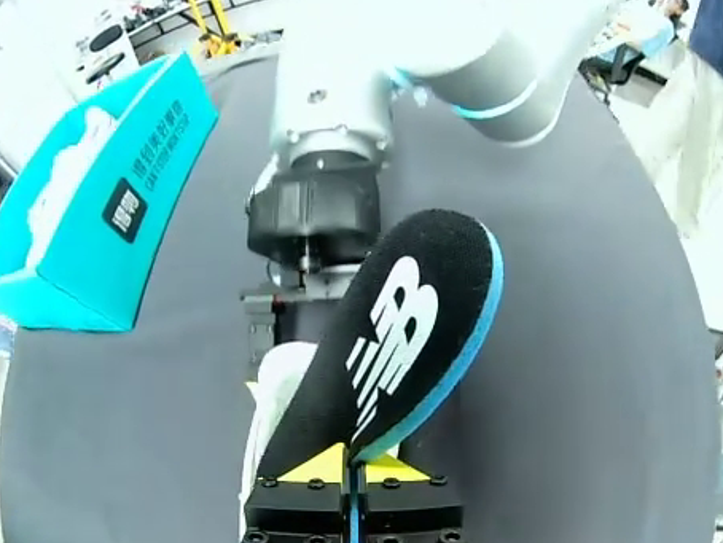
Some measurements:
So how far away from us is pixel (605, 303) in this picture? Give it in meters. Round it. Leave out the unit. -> 0.26
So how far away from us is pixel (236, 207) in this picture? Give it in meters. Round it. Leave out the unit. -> 0.36
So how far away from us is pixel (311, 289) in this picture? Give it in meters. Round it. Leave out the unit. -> 0.23
